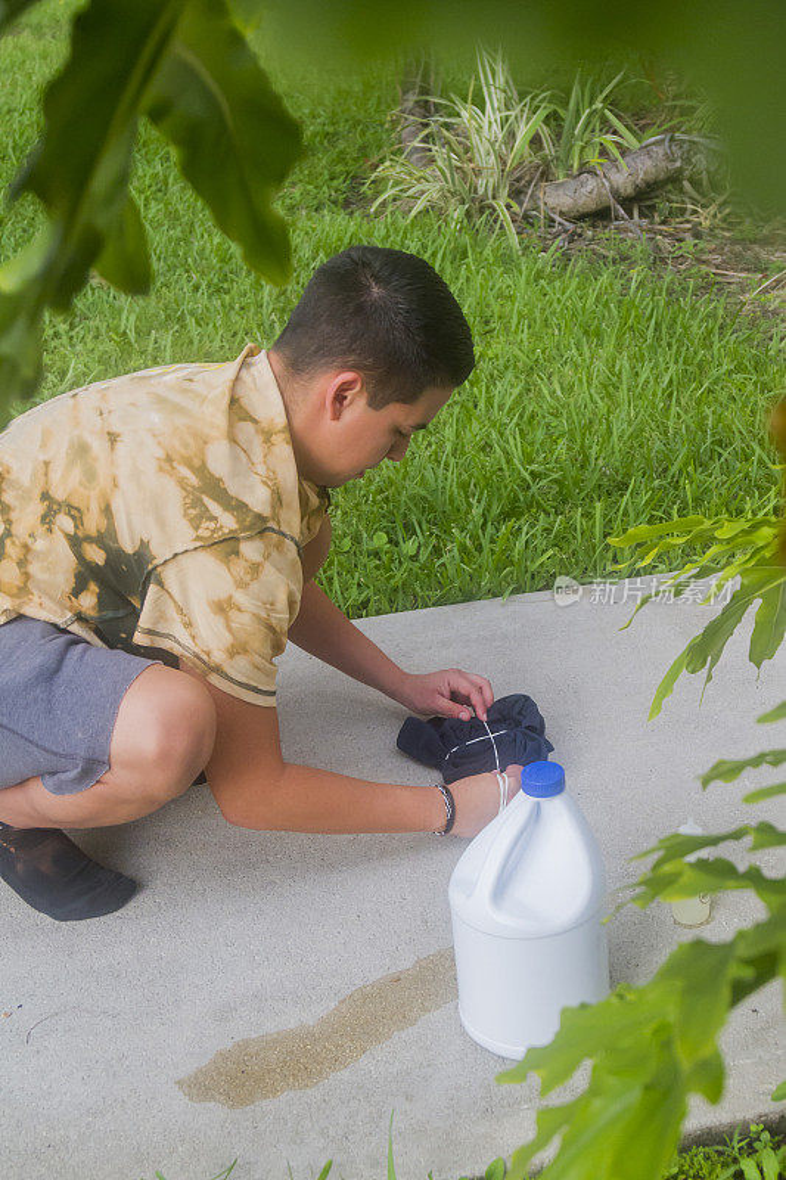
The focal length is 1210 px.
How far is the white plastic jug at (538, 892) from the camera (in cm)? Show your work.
Endpoints: (523, 768), (550, 1043)
Physical size: about 33.9 cm
Size in the image = sqrt((550 - 523)^2 + (1043 - 768)^2) = 276 px
Distance from the camera = focal length * physical size / size in the image = 1210 * 33.9 / 276 = 148.6 cm
